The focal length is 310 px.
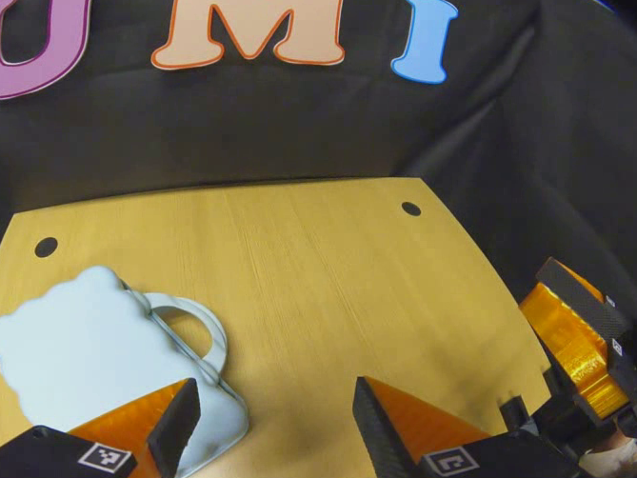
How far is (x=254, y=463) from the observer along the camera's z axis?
28.0 centimetres

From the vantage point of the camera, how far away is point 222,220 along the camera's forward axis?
57.3 centimetres

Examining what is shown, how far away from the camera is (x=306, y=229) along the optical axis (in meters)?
0.610

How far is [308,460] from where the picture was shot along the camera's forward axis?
0.982 feet

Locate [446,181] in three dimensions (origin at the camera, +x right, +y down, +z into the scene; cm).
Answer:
(40.8, -21.1, 89.7)

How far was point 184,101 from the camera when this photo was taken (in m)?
0.437

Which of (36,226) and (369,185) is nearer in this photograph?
(36,226)

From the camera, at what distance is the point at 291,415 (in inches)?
13.58

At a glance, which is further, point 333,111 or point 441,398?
point 333,111

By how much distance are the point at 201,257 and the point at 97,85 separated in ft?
1.284

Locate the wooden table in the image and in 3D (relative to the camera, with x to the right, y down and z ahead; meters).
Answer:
(321, 294), at (0.006, 0.107, 0.506)

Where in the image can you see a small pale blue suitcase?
(92, 361)

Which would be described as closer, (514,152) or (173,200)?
(173,200)

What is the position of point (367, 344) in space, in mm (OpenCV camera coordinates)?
(81, 188, 456)

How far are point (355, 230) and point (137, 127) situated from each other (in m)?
0.489

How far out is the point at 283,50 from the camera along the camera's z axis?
42.9 cm

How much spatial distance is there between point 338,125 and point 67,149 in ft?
1.790

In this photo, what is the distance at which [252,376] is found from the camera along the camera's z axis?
0.375m

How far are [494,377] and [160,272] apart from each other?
0.655m
